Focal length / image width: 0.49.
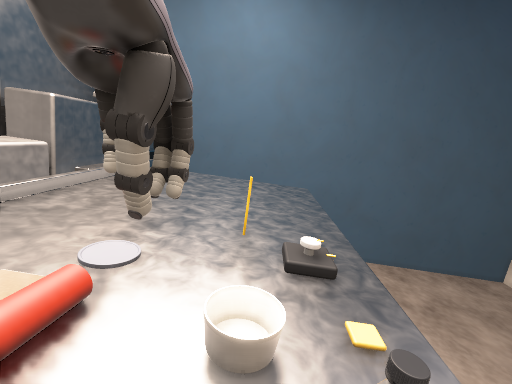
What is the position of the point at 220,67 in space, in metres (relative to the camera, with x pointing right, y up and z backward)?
(-0.347, 1.216, -2.539)

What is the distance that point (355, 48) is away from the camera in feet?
8.040

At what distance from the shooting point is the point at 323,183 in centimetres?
271.8

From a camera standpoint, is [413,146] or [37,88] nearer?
[37,88]

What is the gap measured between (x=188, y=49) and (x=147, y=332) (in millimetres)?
2715

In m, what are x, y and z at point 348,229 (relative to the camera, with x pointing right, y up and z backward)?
(0.998, -0.405, -2.804)

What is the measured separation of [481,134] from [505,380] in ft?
6.897

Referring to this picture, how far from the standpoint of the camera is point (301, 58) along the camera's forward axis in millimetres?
2489

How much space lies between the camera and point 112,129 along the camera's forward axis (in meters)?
0.148

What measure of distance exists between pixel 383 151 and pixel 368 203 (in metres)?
0.552

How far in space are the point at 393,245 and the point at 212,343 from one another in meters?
2.954

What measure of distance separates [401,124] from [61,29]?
115.63 inches

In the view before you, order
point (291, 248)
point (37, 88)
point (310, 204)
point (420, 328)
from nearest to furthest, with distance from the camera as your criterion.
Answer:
point (291, 248) → point (310, 204) → point (37, 88) → point (420, 328)

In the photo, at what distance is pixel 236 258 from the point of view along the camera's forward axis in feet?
2.062

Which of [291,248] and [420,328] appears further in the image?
[420,328]

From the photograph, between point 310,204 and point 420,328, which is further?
point 420,328

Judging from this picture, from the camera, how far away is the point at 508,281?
278.7 centimetres

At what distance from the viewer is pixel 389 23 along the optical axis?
239.6 centimetres

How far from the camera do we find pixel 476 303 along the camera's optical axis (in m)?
2.327

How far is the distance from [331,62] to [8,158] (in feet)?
8.216

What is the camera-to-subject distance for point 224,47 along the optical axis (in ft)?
8.207

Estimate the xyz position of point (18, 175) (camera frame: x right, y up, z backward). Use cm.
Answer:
(-111.1, 7.7, -121.6)

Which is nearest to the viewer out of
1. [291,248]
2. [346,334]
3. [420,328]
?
[346,334]
